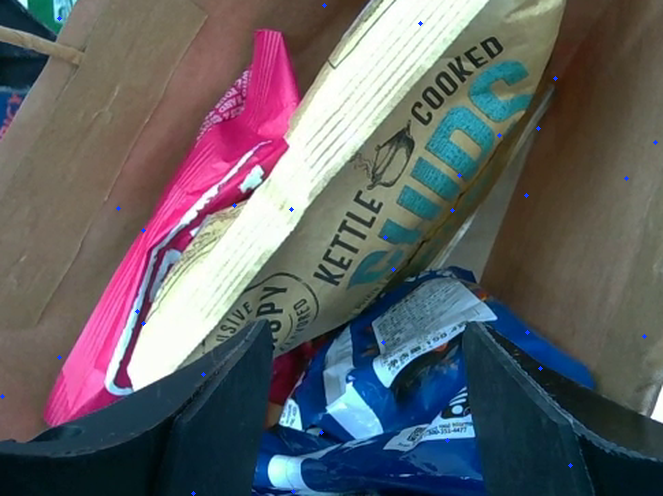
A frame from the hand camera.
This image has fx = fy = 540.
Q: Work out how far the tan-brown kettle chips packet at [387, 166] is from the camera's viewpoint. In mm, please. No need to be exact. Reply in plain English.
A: 181 millimeters.
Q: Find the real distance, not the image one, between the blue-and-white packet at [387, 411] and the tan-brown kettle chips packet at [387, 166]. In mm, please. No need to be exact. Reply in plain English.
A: They're about 91 millimeters apart.
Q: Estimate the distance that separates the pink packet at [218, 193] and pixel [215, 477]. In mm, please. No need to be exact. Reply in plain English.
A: About 149 millimeters, straight-line.
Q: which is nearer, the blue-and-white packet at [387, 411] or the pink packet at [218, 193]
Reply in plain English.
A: I'd say the blue-and-white packet.
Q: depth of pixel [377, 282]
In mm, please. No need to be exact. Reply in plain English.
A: Around 227 millimeters.
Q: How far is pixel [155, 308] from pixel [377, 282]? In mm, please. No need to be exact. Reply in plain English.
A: Looks like 90 millimeters.
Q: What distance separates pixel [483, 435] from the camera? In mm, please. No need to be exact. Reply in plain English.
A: 121 millimeters from the camera.
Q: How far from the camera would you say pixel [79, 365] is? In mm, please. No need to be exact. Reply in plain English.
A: Approximately 225 millimeters.
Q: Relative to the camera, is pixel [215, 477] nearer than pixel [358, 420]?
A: Yes
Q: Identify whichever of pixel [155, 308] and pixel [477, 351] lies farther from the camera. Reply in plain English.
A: Pixel [155, 308] is further.
